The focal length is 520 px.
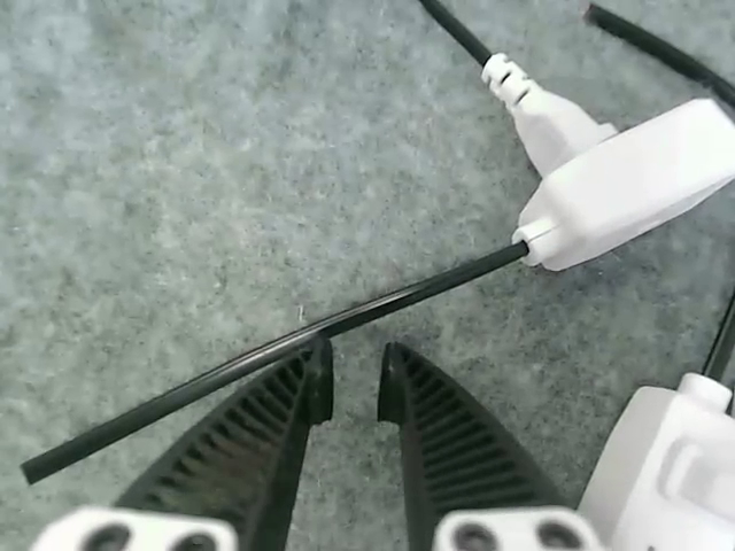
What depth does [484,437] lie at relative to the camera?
9.6 centimetres

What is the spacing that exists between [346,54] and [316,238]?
2.09 inches

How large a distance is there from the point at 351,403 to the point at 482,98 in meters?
0.093

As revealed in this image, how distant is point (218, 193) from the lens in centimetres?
14.1

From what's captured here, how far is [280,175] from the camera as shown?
0.143 m

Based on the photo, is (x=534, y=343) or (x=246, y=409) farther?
(x=534, y=343)

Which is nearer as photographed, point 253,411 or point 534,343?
point 253,411

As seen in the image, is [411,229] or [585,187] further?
[411,229]

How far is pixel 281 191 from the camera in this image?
142mm

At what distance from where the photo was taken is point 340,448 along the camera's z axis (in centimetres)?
13.7

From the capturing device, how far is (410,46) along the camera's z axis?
0.149 metres

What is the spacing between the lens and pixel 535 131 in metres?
0.141

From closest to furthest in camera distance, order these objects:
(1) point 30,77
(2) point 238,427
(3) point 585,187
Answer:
(2) point 238,427 → (3) point 585,187 → (1) point 30,77

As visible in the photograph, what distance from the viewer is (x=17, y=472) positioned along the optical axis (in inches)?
5.11

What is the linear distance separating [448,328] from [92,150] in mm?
107

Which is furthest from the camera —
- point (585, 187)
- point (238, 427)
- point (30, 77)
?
point (30, 77)

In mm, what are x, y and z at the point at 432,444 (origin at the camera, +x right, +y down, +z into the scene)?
(13, 32, 95)

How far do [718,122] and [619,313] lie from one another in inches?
2.13

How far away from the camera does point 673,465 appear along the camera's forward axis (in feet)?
0.397

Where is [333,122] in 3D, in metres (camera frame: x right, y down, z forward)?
(-0.008, -0.041, 0.145)

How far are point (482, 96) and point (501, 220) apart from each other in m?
0.036

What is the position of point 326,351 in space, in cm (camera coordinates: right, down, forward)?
(-0.8, 2.0, 12.6)

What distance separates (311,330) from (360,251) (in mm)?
25
